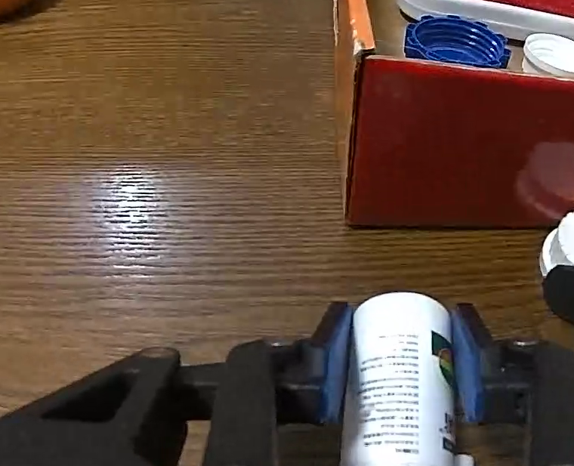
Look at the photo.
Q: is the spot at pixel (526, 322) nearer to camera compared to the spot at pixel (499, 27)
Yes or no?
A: Yes
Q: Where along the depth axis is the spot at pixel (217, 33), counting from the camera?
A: 30.2 cm
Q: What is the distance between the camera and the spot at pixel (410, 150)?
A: 17.4 cm
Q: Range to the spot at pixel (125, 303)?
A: 18.3 cm
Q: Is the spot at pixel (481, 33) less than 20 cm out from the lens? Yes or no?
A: No
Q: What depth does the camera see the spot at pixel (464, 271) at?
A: 19.2 cm
